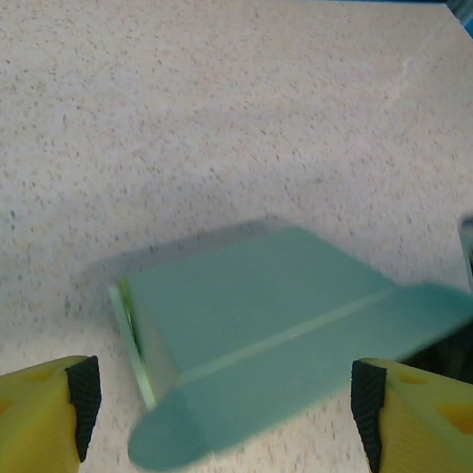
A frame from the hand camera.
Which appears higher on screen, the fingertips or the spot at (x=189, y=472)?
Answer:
The fingertips.
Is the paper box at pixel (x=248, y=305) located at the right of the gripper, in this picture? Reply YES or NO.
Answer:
YES.
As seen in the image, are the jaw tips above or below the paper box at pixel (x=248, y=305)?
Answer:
Below.
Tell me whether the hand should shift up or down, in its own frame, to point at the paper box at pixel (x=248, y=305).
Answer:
Down.
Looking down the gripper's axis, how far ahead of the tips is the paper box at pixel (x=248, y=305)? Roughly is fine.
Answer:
11 cm.
